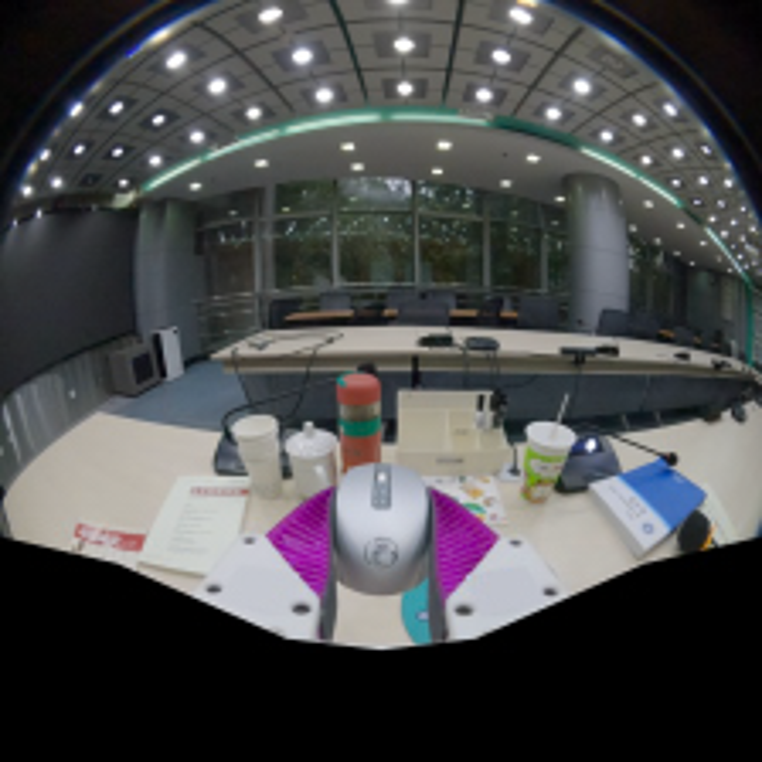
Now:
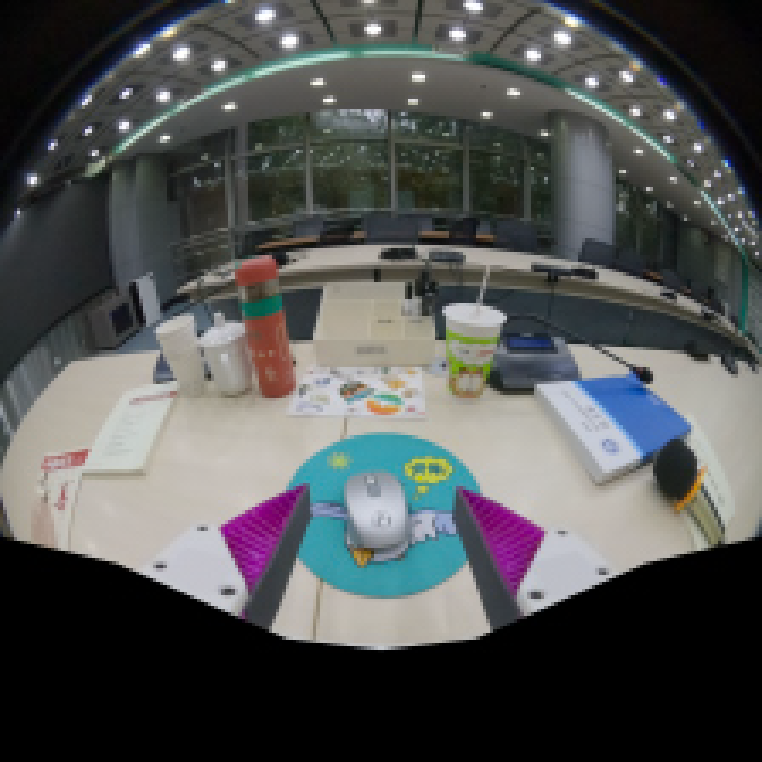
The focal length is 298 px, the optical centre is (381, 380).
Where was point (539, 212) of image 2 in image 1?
[552, 280]
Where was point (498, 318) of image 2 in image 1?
[570, 437]
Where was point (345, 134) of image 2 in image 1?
[369, 204]
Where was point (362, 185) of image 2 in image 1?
[382, 256]
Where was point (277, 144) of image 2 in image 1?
[304, 210]
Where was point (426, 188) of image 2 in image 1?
[444, 260]
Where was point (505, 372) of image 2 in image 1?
[565, 476]
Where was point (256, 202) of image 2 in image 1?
[281, 267]
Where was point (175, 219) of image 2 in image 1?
[200, 275]
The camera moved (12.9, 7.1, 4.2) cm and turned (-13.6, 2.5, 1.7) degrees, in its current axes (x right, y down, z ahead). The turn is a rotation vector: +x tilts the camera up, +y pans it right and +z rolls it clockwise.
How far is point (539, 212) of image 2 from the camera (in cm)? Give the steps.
In image 1: (552, 280)
Lens distortion: too large to triangulate
Estimated depth ≈ 434.0 cm
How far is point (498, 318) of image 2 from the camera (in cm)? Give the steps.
In image 1: (570, 437)
Lens distortion: too large to triangulate
Estimated depth ≈ 39.8 cm
